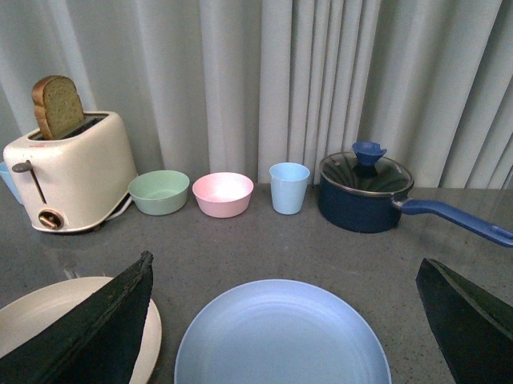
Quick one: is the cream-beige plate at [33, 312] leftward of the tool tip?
yes
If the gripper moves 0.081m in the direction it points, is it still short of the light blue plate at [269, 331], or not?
yes
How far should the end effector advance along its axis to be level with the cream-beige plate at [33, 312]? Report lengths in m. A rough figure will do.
0.19m forward.
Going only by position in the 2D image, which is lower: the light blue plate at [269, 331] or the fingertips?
In the 2D image, the light blue plate at [269, 331] appears lower than the fingertips.
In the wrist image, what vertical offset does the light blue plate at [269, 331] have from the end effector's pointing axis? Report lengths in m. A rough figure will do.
Move 0.27m down.
